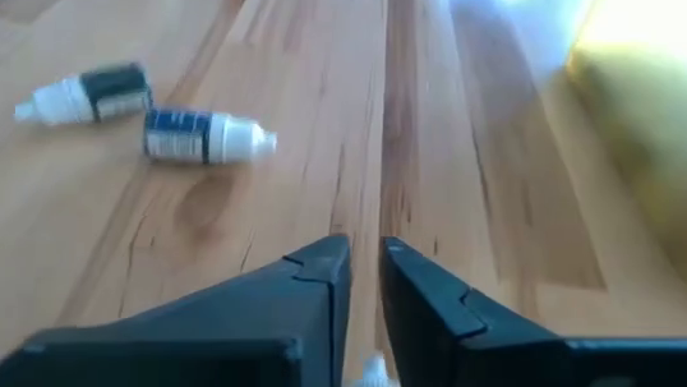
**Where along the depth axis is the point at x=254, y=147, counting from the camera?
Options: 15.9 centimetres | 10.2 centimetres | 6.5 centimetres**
15.9 centimetres

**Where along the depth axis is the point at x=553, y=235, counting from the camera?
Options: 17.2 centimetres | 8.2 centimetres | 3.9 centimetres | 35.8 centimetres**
17.2 centimetres

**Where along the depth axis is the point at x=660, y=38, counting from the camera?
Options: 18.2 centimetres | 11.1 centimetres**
18.2 centimetres

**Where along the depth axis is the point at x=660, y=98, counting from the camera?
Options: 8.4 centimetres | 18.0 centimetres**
18.0 centimetres

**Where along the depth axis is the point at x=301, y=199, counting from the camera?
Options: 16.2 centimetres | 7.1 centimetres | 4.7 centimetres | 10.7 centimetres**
16.2 centimetres

